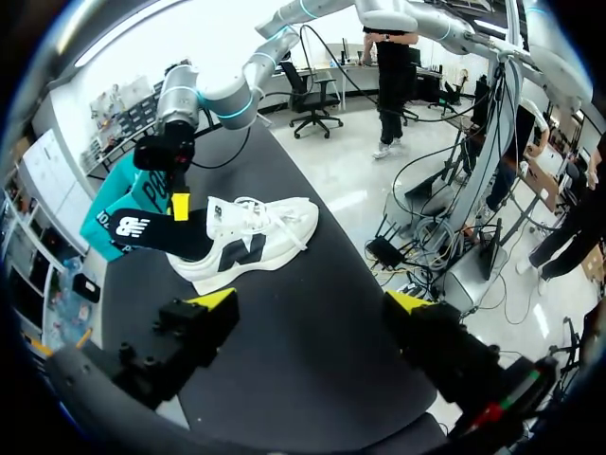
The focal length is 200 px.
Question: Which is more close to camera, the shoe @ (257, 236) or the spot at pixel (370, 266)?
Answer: shoe @ (257, 236)

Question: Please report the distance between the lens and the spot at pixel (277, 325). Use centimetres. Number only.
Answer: 28.6

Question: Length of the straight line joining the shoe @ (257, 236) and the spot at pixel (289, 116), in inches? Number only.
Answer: 116.3

